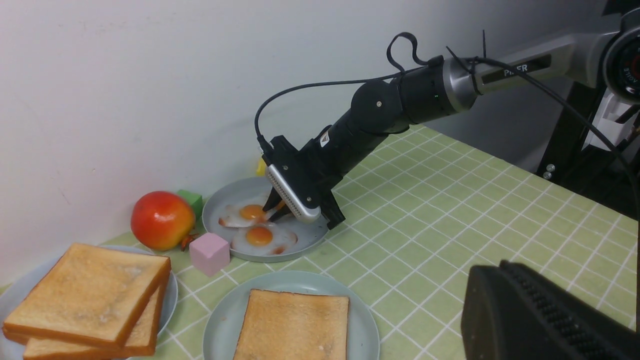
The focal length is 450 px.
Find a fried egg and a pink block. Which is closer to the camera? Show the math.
Fried egg: at (265, 239), depth ~ 63.4 cm
Pink block: at (210, 253), depth ~ 56.3 cm
Depths: 56.3 < 63.4
Closer: pink block
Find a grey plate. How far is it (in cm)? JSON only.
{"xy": [294, 281], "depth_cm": 57.8}
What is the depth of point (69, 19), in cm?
46.8
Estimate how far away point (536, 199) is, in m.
0.787
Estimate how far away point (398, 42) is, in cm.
88.7
